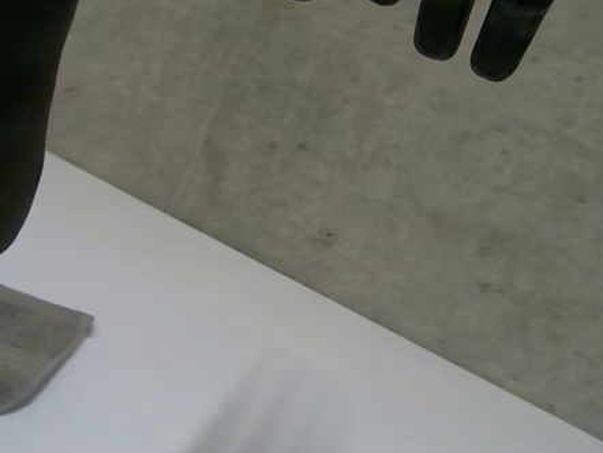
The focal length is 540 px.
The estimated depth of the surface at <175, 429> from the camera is 39 cm.
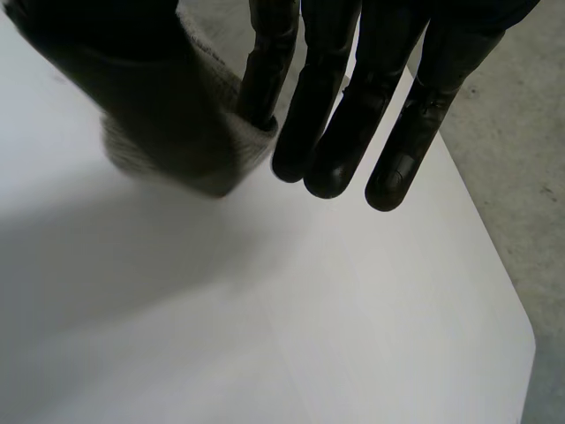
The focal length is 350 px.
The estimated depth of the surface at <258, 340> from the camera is 22 cm.
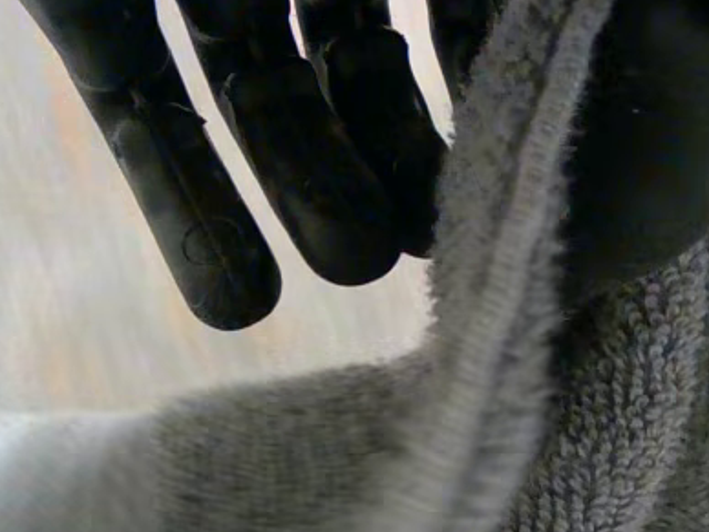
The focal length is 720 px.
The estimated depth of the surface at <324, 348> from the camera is 56 cm.
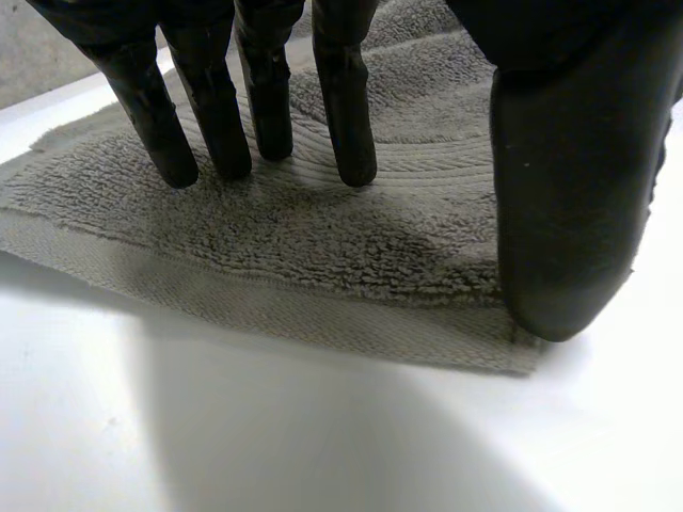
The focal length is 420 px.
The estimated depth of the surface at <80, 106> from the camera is 46 cm.
